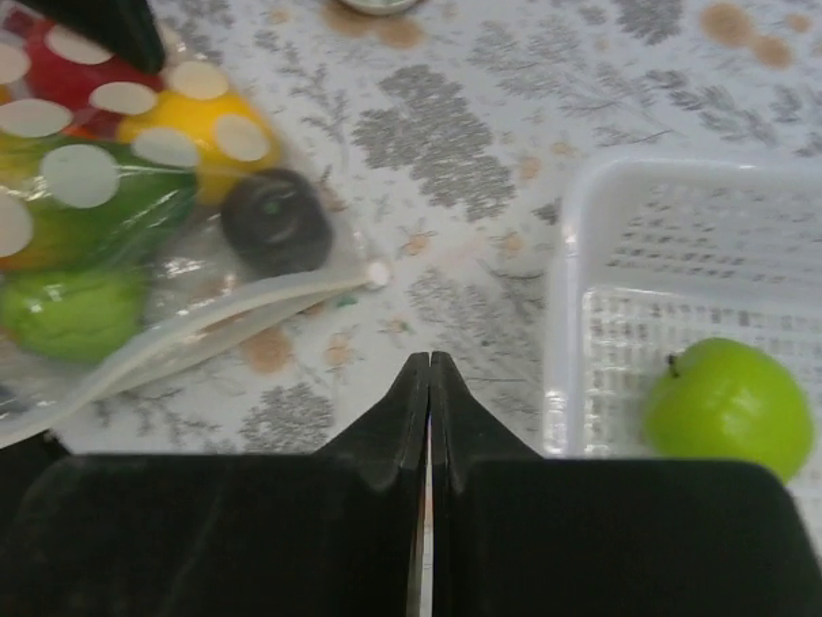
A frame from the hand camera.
the food located at (x=273, y=219) lateral offset from jaws: left 3.4 in
fingertip-to-green fruit located at (x=726, y=400) distance: 7.1 in
L/R of the bag located at (x=167, y=228) w.r.t. gripper: left
tool tip to the food located at (x=273, y=219) along axis: 5.4 in
estimated depth of the bag located at (x=167, y=228): 10.3 in
